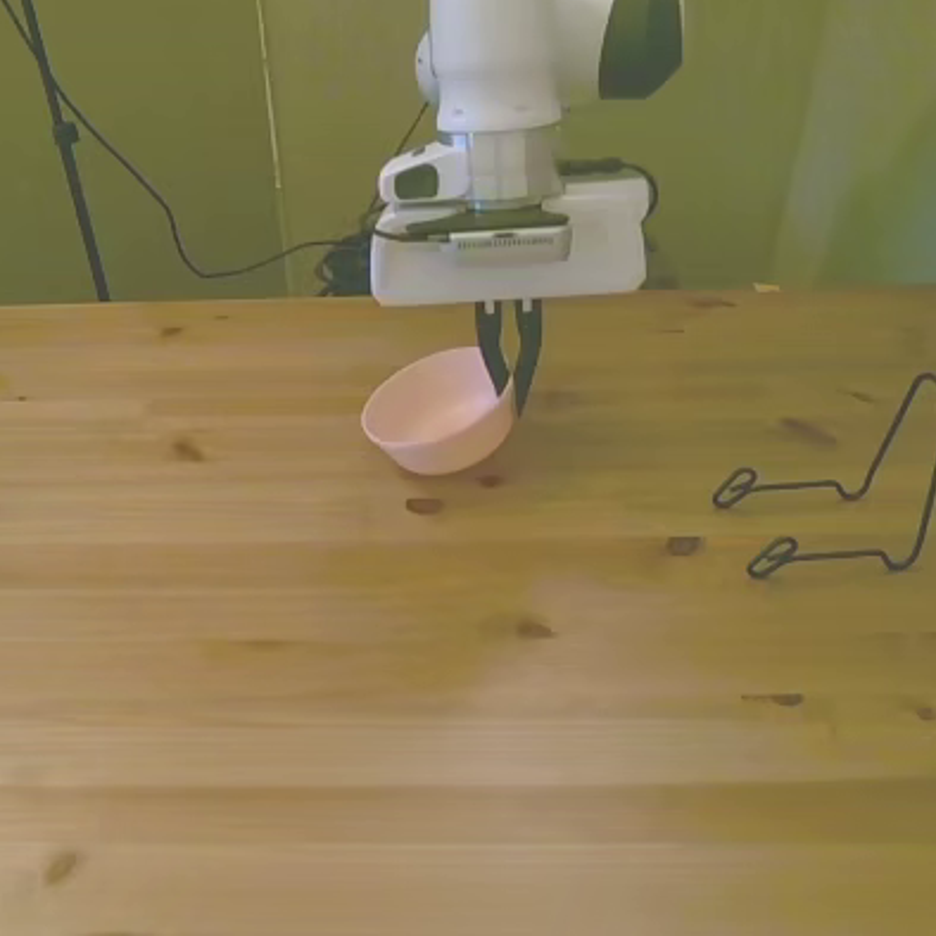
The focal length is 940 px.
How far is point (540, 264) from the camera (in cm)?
67.4
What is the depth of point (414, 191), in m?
0.650
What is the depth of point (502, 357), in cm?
71.0
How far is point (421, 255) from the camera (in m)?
0.681
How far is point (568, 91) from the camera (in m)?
0.693
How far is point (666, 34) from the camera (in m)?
0.651
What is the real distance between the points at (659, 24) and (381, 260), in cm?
25.0
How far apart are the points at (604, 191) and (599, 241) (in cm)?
3.5
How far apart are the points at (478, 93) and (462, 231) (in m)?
0.101
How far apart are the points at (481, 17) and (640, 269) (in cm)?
20.7
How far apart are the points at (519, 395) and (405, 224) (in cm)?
16.0
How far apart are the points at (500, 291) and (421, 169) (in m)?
0.107
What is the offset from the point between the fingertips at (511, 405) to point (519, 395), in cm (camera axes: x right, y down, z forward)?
0.3, -0.8, -1.6
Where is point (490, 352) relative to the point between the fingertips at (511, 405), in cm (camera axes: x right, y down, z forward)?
-2.0, -4.0, -2.6
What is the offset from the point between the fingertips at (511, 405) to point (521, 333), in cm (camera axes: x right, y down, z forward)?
0.2, -5.5, -3.4
